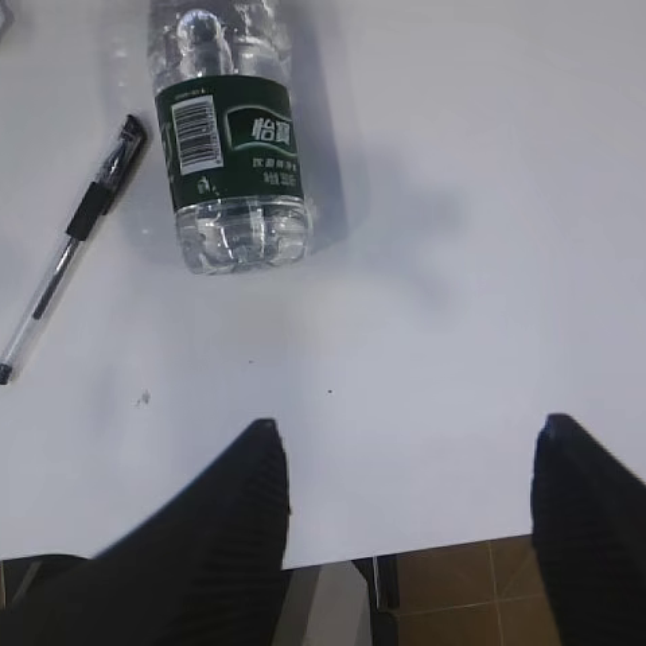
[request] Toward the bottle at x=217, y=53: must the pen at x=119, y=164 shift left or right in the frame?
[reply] right
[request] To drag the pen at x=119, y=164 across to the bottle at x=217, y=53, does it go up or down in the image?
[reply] up
